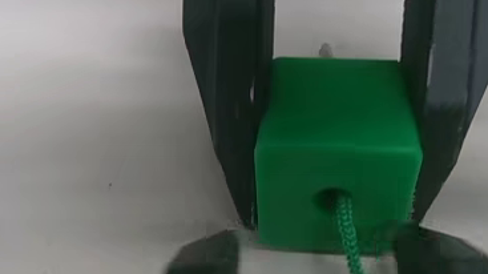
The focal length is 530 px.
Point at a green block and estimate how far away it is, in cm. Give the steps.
Pixel: (339, 131)
Opposite edges: (255, 153), (420, 158)
Span in pixels = √((420 - 255)² + (158 - 153)²) = 165 px
True span ≈ 2.9 cm
Depth = focal length × true span / span in pixels = 530 × 2.9 / 165 = 9.3 cm
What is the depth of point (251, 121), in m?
0.098
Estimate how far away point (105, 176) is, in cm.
12.5
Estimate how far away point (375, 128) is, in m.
0.093
